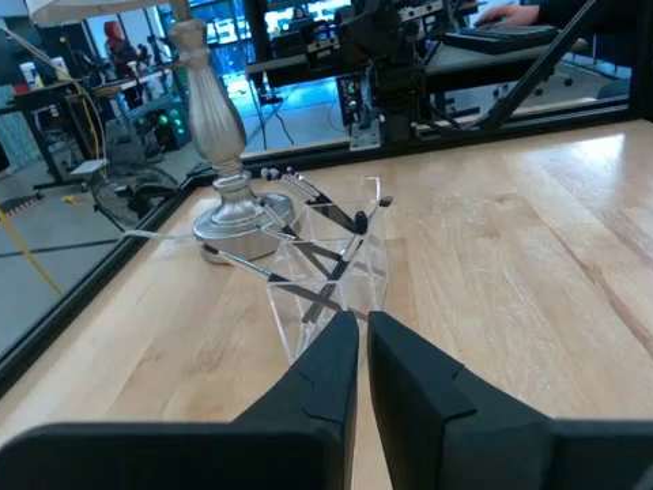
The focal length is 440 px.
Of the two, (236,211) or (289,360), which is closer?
(289,360)

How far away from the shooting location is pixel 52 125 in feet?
14.81

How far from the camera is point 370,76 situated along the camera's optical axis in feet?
2.23

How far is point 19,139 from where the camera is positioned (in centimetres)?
471.8

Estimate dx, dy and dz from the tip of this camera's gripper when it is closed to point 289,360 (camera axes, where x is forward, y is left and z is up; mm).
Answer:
(231, 36, -69)

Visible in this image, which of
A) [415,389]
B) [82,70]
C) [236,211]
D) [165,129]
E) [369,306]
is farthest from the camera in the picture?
[165,129]

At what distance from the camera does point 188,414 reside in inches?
12.15

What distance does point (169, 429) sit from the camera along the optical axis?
3.5 cm

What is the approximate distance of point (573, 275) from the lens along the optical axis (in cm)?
37.0

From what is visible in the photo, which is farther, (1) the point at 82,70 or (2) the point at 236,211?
(1) the point at 82,70

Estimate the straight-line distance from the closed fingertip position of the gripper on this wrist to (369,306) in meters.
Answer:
0.27

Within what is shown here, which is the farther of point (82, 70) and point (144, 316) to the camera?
point (82, 70)

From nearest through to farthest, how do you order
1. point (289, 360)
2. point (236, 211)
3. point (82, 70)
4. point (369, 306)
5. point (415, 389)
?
point (415, 389), point (289, 360), point (369, 306), point (236, 211), point (82, 70)

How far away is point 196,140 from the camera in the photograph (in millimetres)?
484

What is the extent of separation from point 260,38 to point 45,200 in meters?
4.25

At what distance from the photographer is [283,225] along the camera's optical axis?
19.96 inches

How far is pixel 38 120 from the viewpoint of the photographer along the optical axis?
4.41m

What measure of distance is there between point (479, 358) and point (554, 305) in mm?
84

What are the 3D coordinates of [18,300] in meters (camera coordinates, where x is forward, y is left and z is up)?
(2.519, 1.817, -0.325)

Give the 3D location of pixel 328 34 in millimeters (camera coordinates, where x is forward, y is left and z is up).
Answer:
(558, -2, 265)

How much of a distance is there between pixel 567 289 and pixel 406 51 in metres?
0.42

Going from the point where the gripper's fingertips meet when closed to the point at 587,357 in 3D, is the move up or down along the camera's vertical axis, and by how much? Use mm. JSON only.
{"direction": "down", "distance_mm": 53}

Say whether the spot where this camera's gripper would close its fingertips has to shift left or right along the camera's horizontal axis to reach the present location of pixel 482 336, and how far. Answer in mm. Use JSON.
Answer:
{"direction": "right", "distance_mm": 107}

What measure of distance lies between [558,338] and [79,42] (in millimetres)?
5362

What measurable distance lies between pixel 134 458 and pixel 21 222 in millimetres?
4777

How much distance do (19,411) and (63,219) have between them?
397.3 cm

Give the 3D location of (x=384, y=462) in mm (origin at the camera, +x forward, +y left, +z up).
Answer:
(250, -33, -124)
